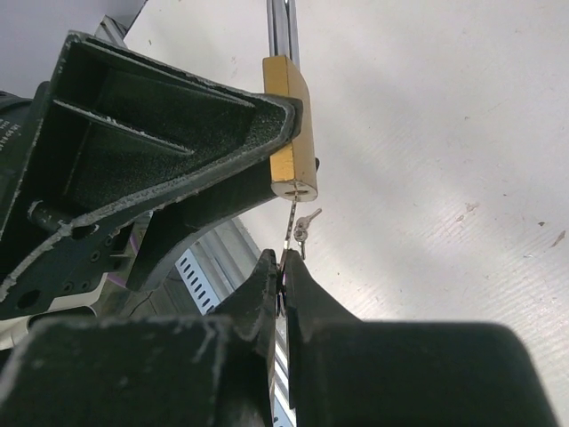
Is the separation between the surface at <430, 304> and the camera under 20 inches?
yes
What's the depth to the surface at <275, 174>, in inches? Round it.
5 inches
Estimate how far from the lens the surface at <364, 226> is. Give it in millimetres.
355 millimetres
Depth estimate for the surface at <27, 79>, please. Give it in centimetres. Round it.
61 centimetres
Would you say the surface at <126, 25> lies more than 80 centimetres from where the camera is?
no
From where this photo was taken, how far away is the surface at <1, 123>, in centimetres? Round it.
15 centimetres
